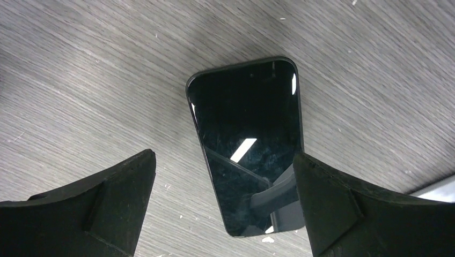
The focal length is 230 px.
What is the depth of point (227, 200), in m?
0.18
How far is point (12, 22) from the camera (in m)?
0.14
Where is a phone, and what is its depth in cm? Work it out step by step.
Location: (244, 145)
Opposite edges: (204, 155), (302, 140)
Size in pixels = √((302 - 204)² + (155 - 140)²) = 99 px
Actual size ≈ 7.1 cm
Distance from the camera = focal length · actual size / size in pixels = 230 · 7.1 / 99 = 16.5 cm
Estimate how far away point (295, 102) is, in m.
0.15
